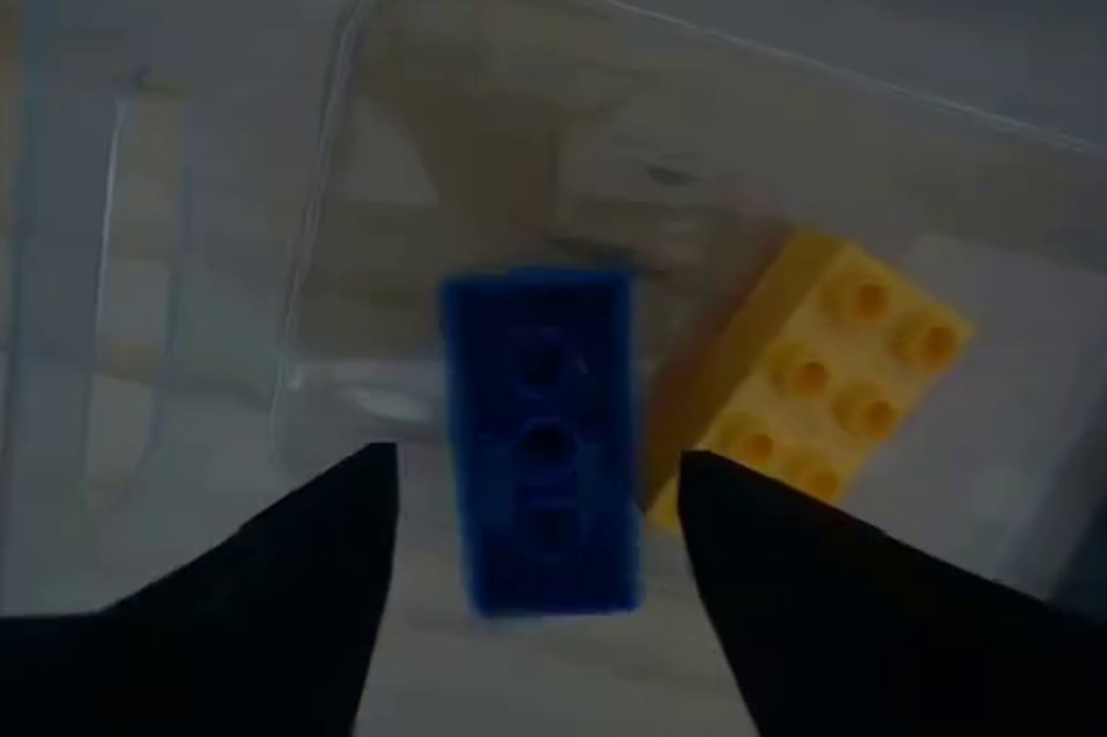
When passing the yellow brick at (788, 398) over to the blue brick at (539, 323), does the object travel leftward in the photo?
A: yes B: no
A
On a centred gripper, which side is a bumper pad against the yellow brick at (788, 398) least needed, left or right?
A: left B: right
A
